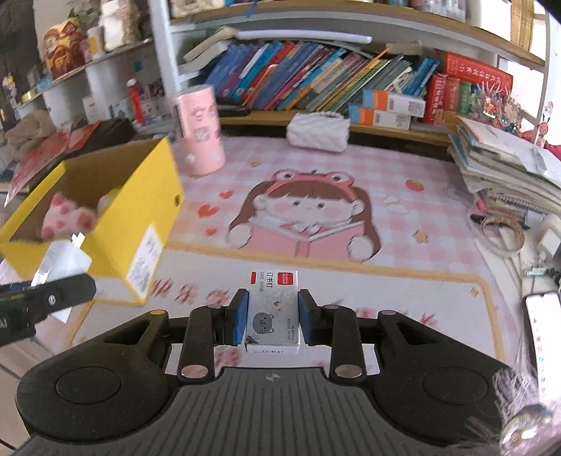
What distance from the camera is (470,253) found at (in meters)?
0.289

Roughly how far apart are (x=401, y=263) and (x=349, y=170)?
0.226m

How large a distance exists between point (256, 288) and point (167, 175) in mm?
286

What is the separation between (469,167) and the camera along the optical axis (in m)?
0.321

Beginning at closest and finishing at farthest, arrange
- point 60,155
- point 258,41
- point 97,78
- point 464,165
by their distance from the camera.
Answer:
point 464,165
point 258,41
point 60,155
point 97,78

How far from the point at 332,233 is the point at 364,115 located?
34.1 cm

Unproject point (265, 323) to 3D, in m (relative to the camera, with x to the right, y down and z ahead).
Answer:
(-0.003, 0.044, 0.122)

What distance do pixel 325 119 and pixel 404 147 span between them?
19.9 centimetres

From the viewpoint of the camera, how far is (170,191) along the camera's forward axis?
36.7cm

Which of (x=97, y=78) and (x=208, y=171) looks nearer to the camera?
(x=208, y=171)

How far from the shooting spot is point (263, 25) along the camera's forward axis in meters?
0.517

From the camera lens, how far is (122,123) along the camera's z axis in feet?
2.228

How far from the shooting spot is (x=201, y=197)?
423 millimetres

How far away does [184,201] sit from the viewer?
0.420m

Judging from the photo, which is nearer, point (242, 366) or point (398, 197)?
point (242, 366)

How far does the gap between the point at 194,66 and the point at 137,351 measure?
2.236 feet

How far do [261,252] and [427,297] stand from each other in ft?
0.682

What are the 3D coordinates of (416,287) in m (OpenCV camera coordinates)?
(0.168, 0.063, 0.265)

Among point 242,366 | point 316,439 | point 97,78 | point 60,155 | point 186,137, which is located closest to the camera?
point 316,439

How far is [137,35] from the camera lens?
503 mm

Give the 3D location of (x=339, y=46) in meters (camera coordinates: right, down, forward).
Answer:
(0.156, -0.422, 0.470)

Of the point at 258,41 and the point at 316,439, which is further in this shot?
the point at 258,41

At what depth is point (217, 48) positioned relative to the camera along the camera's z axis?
0.510 meters
